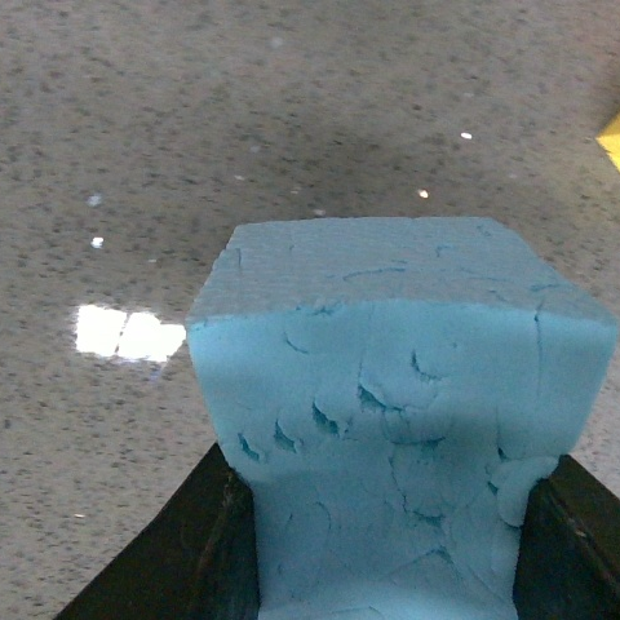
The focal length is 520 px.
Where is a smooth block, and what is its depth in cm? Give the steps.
Position in the image: (399, 371)
Edges: (212, 419), (585, 419)
Apparent span = 585 - 212 = 373 px
Actual span ≈ 5.2 cm
Distance from the camera = focal length * actual span / apparent span = 520 * 5.2 / 373 = 7.2 cm
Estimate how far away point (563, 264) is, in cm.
24.5
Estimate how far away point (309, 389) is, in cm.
7.0
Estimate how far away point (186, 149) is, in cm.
20.8
